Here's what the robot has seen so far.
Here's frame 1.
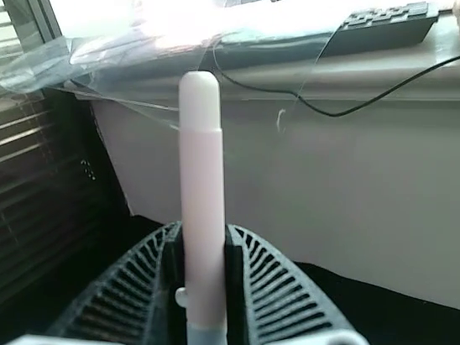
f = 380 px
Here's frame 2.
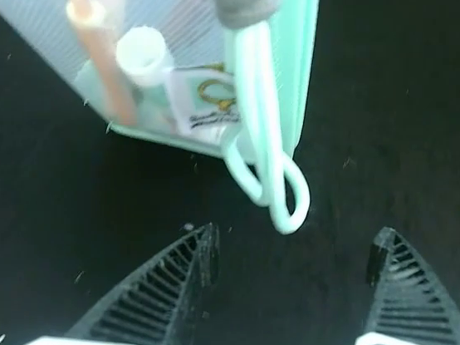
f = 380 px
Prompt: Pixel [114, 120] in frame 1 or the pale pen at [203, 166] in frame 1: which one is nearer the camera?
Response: the pale pen at [203, 166] in frame 1

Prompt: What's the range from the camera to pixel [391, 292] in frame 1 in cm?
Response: 46.1 cm

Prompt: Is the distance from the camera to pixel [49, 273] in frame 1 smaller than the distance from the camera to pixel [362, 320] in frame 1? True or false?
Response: false

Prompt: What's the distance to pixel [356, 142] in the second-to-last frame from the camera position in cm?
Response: 36.0 cm

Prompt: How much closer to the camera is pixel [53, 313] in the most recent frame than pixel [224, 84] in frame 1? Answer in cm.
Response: 15.8 cm

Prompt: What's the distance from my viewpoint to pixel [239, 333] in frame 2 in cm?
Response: 21.9 cm

